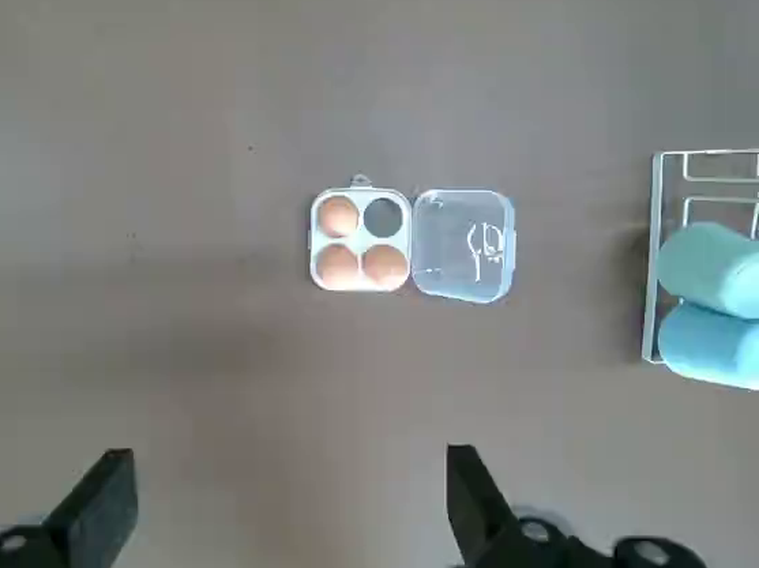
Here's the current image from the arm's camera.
(1) How much more must the gripper move forward for its fingers to be level with the lid? A rough figure will do. Write numbers in words.
Solution: Thirty-seven centimetres.
(2) Does the hand have to go higher or lower in its camera image to point at the lid?
Solution: Up.
(3) In this camera frame, is the brown egg seen at column 384, row 263 above or below where the gripper is pointing, i.e. should it move up or down?
Solution: Up.
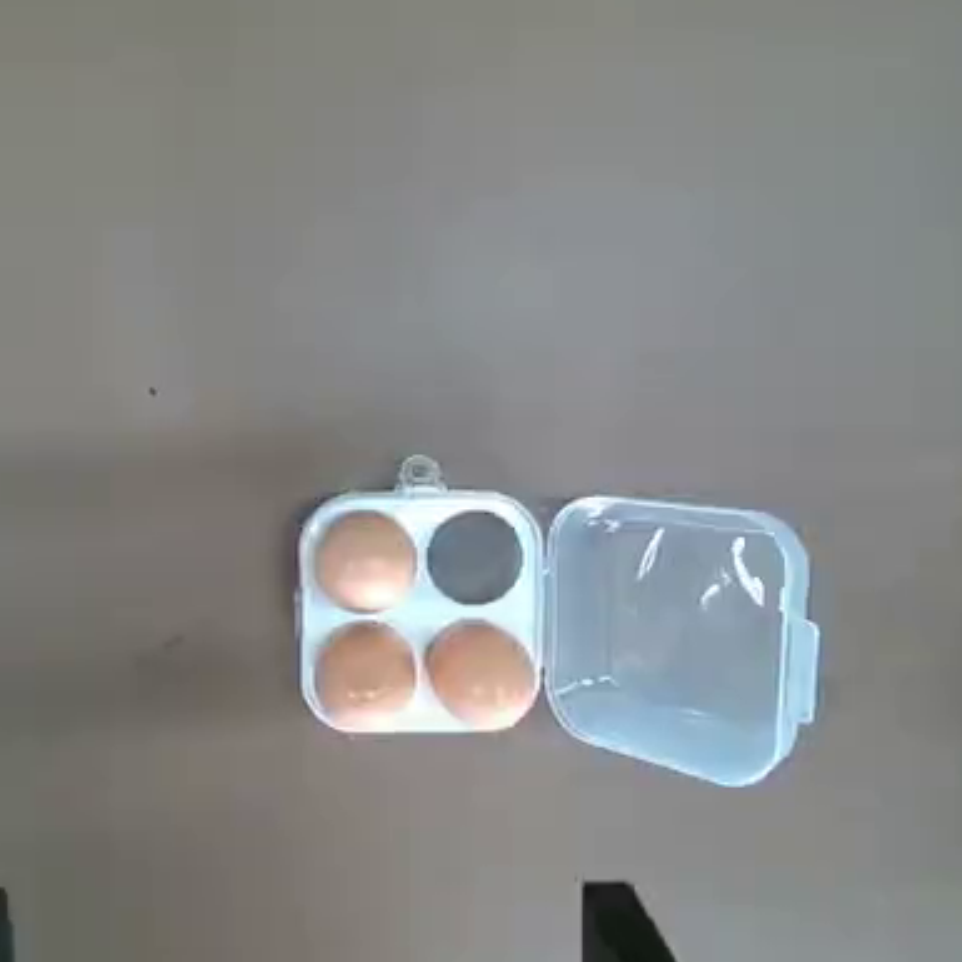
(4) How much more must the gripper move forward for its fingers to be level with the lid seen at column 680, row 635? A rough figure will do. Write numbers in words.
Solution: Twenty-three centimetres.
